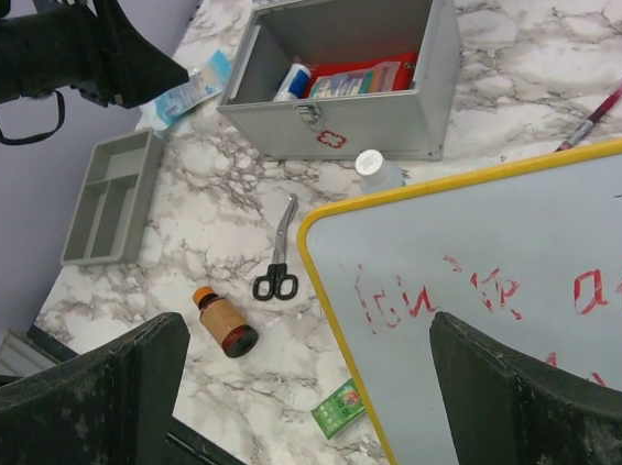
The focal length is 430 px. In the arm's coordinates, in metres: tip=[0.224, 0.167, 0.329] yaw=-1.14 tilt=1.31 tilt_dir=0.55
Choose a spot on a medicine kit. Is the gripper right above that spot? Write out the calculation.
Medicine kit: at (407, 130)
Where the gripper would land: (426, 392)
Gap right in the image ≈ -0.002 m
Gap up in the image ≈ 0.281 m
Image right, in the arm's axes = (cos(yaw), sin(yaw)) = (cos(-1.14), sin(-1.14)) = (0.418, -0.909)
Image up, in the arm's axes = (-sin(yaw), cos(yaw)) = (0.909, 0.418)
Move = gap right · image right + gap up · image up = -0.002 · (0.418, -0.909) + 0.281 · (0.909, 0.418) = (0.255, 0.119) m
Goal = tip + move = (0.224, 0.167) + (0.255, 0.119) = (0.479, 0.286) m
Distance to move = √(0.255² + 0.119²) = 0.281 m
Lined up (within 0.02 m)? 0.281 ≥ 0.02, so no
